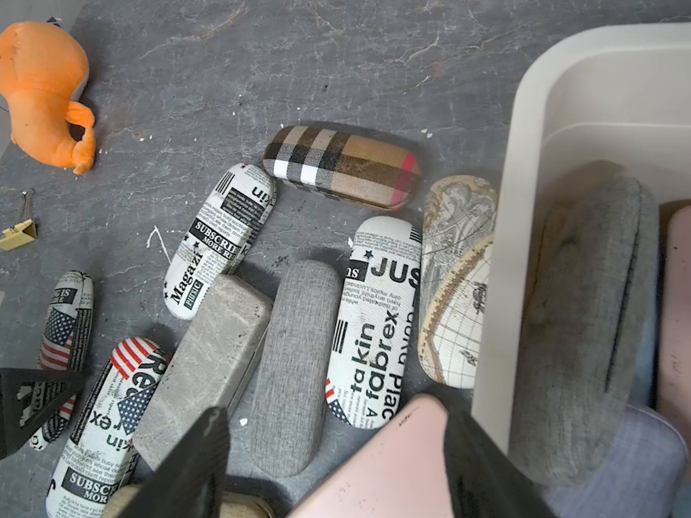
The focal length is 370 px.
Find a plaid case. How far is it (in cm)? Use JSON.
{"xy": [361, 171], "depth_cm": 34.2}
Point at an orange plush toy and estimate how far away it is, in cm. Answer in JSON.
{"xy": [38, 62], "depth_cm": 49.5}
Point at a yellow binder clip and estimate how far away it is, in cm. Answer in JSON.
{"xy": [20, 233], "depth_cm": 48.8}
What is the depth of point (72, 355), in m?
0.397
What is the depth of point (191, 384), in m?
0.332
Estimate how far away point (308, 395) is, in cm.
29.7
